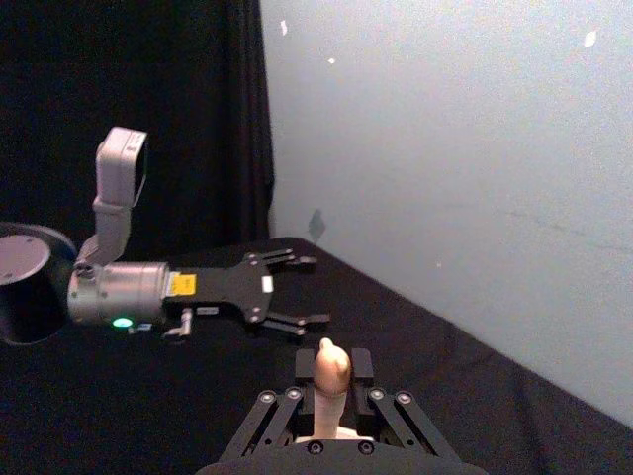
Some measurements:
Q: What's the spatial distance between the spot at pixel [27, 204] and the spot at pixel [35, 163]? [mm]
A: ~86 millimetres
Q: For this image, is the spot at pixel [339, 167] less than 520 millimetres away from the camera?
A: no
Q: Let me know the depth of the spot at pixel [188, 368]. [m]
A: ~0.452 metres
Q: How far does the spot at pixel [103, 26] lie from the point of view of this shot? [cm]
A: ~76.9 centimetres
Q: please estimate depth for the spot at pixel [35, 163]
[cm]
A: ~77.9 centimetres
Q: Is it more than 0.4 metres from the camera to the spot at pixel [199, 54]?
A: yes
